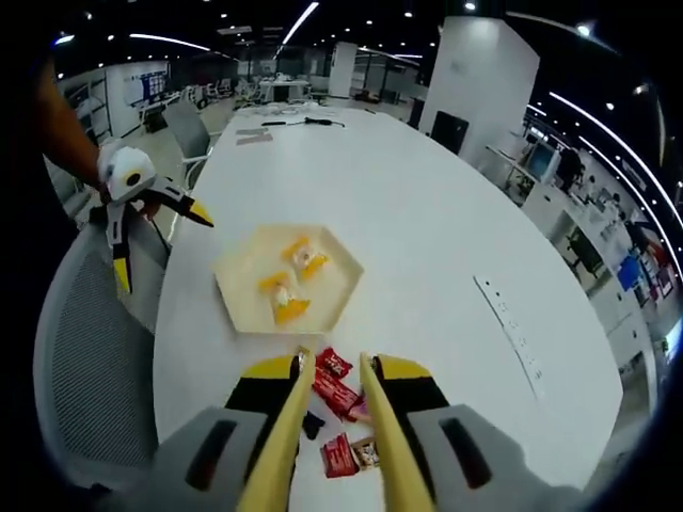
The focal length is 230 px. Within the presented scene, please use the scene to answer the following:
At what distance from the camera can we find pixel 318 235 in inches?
15.44

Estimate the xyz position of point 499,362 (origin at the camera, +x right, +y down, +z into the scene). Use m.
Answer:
(0.277, 0.176, 0.278)

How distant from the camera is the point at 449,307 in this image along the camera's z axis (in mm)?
347

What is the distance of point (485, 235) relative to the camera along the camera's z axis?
1.712 ft

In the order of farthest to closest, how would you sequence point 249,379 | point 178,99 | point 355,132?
point 178,99 → point 355,132 → point 249,379

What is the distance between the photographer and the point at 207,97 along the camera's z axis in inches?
177.65

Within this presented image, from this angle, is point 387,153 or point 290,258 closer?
point 290,258

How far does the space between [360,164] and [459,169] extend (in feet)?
1.77

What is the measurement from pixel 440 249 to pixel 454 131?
247.6cm

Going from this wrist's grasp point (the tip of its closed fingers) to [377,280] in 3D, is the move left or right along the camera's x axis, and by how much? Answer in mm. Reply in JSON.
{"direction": "right", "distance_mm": 55}

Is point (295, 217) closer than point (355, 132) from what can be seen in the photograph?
Yes

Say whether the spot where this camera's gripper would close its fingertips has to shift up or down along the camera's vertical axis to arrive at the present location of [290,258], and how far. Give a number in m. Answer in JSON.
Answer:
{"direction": "up", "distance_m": 0.056}

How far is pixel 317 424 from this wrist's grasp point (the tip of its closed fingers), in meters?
0.15

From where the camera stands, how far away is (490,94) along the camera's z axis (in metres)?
1.60

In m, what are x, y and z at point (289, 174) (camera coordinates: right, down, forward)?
(-0.130, -0.231, 0.577)

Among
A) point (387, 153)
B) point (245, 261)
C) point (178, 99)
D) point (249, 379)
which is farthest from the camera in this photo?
point (178, 99)

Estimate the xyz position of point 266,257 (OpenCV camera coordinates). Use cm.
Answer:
(-11.8, -0.2, 36.1)

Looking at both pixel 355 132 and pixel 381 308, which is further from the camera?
pixel 355 132

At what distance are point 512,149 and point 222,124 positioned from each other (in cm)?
453.9

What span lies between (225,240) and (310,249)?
0.17 meters

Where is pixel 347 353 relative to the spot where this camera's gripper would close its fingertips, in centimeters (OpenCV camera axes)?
(0.2, 6.9, 15.0)

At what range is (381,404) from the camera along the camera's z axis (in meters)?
0.07

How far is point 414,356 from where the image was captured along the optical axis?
11.13 inches

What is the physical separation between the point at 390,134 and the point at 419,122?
241.2 centimetres

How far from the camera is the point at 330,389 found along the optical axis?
0.23 meters

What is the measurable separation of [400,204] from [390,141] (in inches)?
22.91

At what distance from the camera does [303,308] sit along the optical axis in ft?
0.97
